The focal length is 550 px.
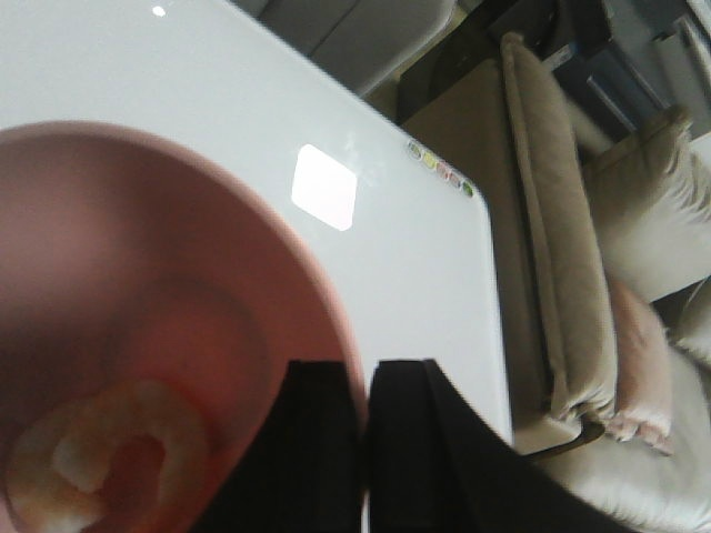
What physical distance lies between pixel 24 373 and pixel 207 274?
5.9 centimetres

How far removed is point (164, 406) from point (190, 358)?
0.054 ft

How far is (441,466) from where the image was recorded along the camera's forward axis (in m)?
0.087

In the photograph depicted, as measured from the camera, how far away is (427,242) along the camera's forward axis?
2.237 feet

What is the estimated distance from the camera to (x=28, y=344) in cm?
16.2

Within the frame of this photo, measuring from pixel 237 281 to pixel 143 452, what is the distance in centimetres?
5.9

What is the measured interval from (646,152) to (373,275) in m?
1.129

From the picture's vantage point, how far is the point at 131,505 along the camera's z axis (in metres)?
0.162

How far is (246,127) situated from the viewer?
548 millimetres

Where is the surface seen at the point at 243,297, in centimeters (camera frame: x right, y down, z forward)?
(-3.4, 1.4, 16.9)

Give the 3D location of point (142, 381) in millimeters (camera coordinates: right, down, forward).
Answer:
(-67, 41, 177)

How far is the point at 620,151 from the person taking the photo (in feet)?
4.787

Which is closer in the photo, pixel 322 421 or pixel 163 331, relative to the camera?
pixel 322 421

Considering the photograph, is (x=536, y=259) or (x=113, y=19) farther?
(x=536, y=259)

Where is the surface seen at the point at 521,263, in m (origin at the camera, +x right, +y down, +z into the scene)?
(0.346, 0.021, 1.123)

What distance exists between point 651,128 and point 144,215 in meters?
1.526

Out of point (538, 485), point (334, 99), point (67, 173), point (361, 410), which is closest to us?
point (538, 485)

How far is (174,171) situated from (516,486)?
0.114 meters

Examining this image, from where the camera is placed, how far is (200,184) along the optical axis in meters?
0.149

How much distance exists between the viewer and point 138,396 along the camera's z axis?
0.173 meters

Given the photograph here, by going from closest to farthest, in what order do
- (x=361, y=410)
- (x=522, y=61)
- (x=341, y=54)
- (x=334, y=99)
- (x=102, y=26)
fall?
1. (x=361, y=410)
2. (x=102, y=26)
3. (x=334, y=99)
4. (x=341, y=54)
5. (x=522, y=61)

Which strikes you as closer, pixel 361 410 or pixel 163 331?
pixel 361 410

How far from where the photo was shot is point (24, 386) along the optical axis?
163 mm
